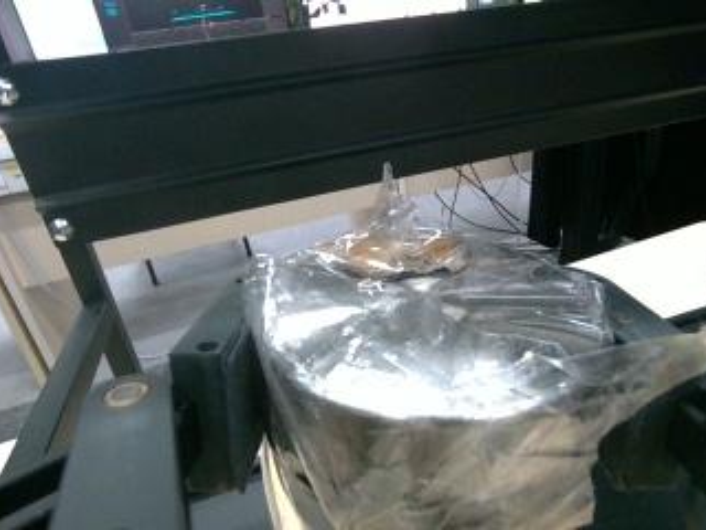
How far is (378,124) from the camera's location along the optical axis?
208mm

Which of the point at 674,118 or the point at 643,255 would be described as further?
the point at 643,255

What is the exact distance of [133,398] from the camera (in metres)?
0.07

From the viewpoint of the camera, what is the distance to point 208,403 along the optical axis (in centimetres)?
7.3

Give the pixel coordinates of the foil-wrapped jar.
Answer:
(429,365)

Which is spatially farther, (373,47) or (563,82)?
(563,82)

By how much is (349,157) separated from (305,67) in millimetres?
41

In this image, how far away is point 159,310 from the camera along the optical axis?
1863 millimetres

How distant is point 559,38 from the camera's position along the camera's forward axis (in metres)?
0.21

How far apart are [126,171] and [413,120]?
4.71 inches

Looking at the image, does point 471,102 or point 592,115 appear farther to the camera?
point 592,115

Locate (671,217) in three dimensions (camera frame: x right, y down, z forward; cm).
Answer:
(87.2, -13.0, 125.9)

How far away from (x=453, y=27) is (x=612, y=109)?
100 mm

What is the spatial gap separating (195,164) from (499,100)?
139 millimetres

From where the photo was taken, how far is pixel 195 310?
183.2cm

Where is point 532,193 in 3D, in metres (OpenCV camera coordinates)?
(0.548, -0.218, 1.429)

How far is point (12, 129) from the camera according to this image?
0.17 metres

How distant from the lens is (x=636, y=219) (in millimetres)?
1354
